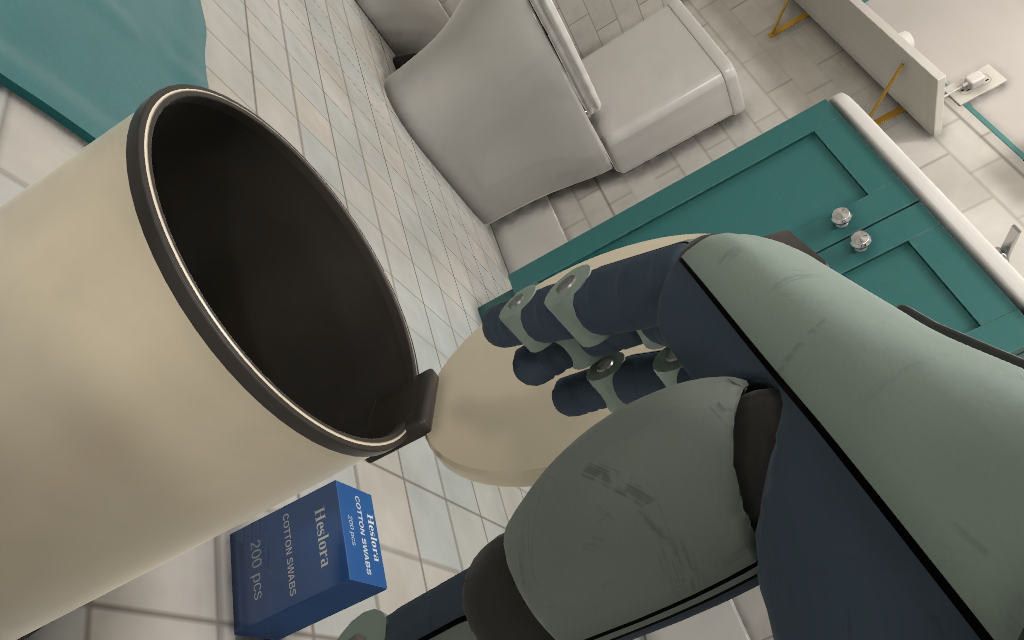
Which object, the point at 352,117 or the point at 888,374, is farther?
the point at 352,117

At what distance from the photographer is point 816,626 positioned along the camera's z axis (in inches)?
2.51

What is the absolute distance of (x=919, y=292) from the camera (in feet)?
3.66

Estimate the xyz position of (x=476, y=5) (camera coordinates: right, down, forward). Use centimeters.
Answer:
(-8.3, -73.2, 163.8)

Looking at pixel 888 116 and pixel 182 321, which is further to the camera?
pixel 888 116

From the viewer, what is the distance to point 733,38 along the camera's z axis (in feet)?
6.91

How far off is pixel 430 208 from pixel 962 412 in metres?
1.58

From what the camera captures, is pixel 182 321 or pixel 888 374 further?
pixel 182 321

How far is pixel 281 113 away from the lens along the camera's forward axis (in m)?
1.06

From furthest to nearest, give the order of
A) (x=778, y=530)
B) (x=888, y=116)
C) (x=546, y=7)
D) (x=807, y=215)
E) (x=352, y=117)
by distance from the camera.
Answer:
(x=888, y=116), (x=546, y=7), (x=352, y=117), (x=807, y=215), (x=778, y=530)

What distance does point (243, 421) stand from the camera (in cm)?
24.0

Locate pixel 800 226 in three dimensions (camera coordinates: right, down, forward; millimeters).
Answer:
(515, -167, 1255)

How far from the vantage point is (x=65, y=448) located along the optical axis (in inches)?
9.48

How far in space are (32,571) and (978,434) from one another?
1.055ft

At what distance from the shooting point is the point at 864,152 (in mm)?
1258

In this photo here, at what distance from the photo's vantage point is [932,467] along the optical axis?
6.0cm

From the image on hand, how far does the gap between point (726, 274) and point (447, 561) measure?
0.80m

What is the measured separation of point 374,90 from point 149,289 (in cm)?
156.1

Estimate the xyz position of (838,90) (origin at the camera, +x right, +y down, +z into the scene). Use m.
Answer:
(0.866, -0.608, 1.866)

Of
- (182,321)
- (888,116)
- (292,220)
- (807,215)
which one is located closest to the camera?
(182,321)

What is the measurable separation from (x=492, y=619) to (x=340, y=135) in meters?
1.27

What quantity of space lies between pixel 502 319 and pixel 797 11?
88.23 inches

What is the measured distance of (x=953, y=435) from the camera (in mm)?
61
